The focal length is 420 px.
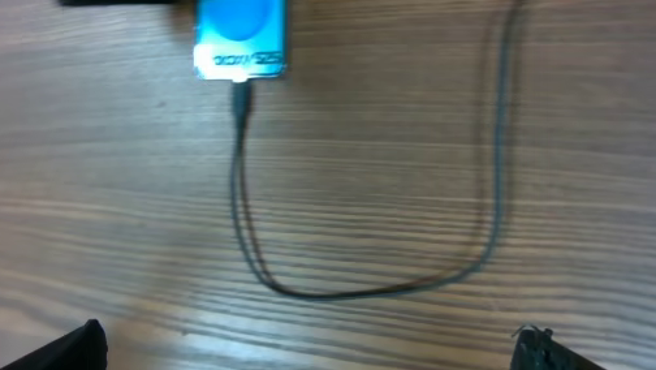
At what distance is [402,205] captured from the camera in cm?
29.4

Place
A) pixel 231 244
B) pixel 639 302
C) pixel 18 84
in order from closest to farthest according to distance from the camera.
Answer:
pixel 639 302
pixel 231 244
pixel 18 84

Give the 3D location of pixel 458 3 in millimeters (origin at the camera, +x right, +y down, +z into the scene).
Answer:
(83, -115, 273)

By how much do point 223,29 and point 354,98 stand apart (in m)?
0.11

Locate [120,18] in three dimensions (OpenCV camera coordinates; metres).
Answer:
(-0.167, -0.134, 0.334)

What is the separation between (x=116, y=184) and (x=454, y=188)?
27.3 cm

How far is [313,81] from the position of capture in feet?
0.99

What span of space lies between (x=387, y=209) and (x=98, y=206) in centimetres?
24.9

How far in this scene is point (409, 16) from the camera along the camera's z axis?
28.1 centimetres

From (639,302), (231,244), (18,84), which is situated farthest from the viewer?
(18,84)

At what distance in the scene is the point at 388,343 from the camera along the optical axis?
1.005 ft

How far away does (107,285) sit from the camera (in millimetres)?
364

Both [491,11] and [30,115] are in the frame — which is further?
[30,115]

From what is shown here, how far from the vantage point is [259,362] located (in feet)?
1.10

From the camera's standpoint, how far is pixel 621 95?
257 millimetres

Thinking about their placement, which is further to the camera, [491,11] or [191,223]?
[191,223]

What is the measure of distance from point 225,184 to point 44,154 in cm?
18.2

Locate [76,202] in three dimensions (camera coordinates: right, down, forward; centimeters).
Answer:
(-22.4, 1.6, 36.4)

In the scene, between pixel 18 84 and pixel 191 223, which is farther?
pixel 18 84

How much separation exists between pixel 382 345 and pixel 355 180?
12.3 centimetres

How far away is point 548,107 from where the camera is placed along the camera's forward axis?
267mm

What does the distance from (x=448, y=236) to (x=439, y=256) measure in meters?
0.01

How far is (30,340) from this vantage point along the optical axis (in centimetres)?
39.5
